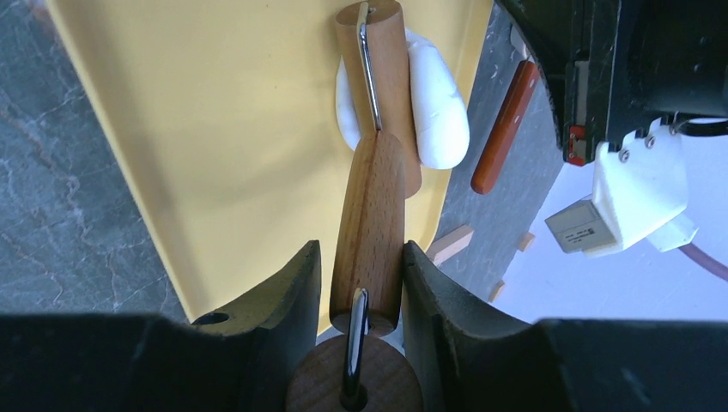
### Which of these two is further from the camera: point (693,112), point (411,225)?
point (411,225)

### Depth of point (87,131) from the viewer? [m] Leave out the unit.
0.129

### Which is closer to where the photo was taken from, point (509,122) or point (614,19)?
point (614,19)

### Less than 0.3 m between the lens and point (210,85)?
yep

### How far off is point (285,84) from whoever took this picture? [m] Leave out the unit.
0.173

